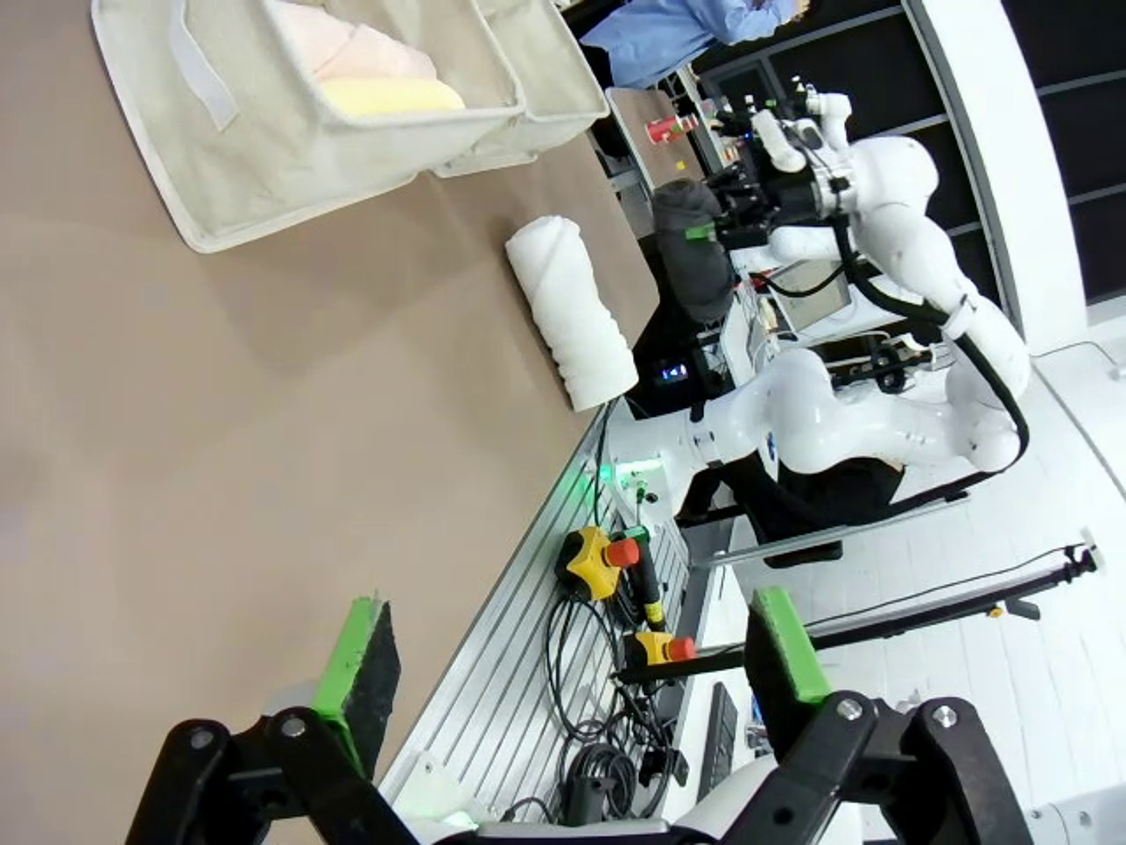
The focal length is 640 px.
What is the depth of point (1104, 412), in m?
2.908
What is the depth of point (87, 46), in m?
0.266
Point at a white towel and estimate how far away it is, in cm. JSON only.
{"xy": [549, 259], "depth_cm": 64.6}
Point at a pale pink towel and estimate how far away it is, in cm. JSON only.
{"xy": [338, 48], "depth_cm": 38.5}
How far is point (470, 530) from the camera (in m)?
0.500
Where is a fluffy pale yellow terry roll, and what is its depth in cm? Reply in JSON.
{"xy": [400, 97], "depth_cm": 42.5}
